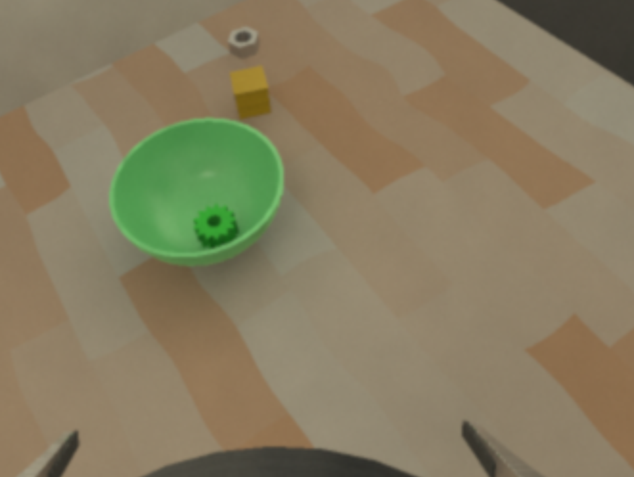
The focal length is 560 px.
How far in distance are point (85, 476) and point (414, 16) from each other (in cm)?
47.7

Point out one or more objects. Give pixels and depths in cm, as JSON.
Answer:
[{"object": "block", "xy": [251, 92], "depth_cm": 46.4}, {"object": "bowl", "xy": [194, 181], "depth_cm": 43.8}, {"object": "gear", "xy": [213, 223], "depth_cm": 40.8}, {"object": "nut", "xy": [244, 43], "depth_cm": 51.9}]

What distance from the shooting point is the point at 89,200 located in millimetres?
441

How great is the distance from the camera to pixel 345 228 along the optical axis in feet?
1.37

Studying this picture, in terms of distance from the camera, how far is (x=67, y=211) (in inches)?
17.14

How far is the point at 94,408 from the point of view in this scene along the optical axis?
34.6 centimetres

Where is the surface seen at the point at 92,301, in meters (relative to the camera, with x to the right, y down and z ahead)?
(-0.161, 0.045, 0.389)

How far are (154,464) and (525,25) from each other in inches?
18.86

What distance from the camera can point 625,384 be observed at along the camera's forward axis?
1.150 feet

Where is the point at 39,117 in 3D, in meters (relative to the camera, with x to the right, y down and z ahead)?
(-0.255, -0.111, 0.497)

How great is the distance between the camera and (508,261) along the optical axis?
0.40 m

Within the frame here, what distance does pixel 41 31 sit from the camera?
0.76 metres

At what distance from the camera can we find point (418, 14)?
552 mm
